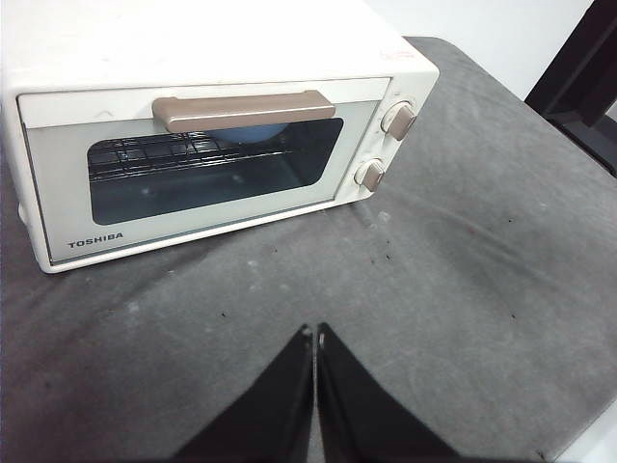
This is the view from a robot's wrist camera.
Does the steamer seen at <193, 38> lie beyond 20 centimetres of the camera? yes
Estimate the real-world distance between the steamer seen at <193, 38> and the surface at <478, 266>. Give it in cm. ~43.9 centimetres
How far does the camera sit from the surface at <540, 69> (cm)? 161.7 centimetres or so.
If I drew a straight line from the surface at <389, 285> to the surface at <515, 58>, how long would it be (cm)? I get 128.1 centimetres.
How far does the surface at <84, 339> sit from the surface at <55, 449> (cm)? Just about 8.5 centimetres.
